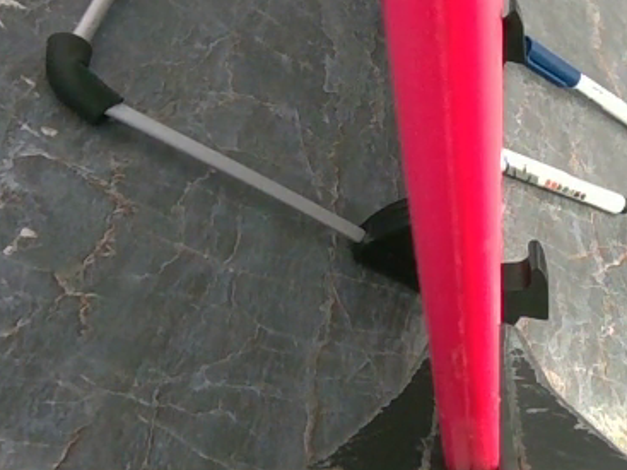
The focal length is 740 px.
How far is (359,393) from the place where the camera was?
21.5 cm

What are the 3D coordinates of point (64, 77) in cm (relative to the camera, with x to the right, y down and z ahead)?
(-6.2, -4.0, 21.1)

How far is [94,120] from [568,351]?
0.186m

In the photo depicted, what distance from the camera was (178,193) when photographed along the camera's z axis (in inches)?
8.59

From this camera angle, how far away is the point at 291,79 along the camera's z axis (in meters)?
0.271

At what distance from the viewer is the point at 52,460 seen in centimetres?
16.5

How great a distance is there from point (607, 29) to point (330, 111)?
1.052 feet

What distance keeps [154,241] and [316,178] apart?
0.214ft

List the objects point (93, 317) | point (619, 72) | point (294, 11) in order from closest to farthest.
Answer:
1. point (93, 317)
2. point (294, 11)
3. point (619, 72)

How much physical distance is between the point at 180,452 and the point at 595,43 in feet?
1.333

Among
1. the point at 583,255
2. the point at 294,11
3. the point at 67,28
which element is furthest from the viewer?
the point at 583,255

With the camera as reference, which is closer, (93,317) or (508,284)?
(93,317)

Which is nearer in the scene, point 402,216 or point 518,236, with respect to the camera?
point 402,216

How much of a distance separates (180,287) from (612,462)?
141 millimetres

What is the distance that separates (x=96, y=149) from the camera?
21.1 centimetres

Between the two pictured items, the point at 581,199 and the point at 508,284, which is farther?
the point at 581,199

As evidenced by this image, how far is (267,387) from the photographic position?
20.1 centimetres

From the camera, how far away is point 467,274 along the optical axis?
0.059 metres

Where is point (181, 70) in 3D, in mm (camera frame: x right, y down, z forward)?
(-38, -50, 243)

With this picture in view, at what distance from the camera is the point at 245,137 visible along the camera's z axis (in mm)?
243

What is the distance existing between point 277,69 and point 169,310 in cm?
10.7

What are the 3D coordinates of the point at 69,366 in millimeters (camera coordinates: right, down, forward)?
(-52, 29, 177)

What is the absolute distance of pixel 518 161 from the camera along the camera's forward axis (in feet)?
1.057
